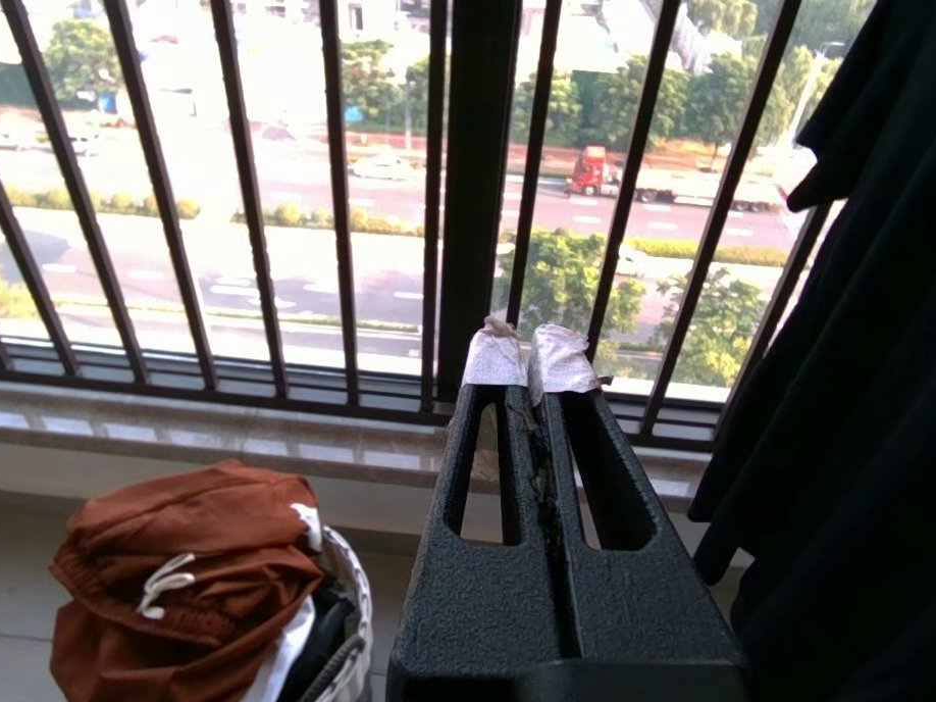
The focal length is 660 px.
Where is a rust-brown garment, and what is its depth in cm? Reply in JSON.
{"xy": [168, 666], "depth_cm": 70.2}
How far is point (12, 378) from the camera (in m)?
1.167
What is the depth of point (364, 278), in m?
1.023
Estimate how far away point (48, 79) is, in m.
0.813
